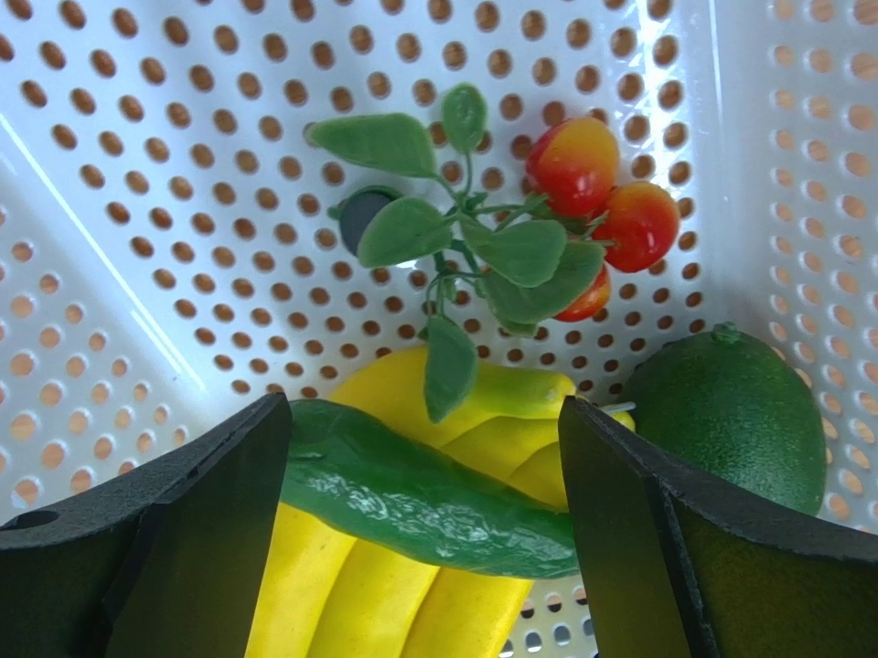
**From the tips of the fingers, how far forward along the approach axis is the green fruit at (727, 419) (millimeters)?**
12 mm

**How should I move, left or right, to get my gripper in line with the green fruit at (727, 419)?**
right

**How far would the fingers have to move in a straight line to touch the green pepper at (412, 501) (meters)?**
0.025 m

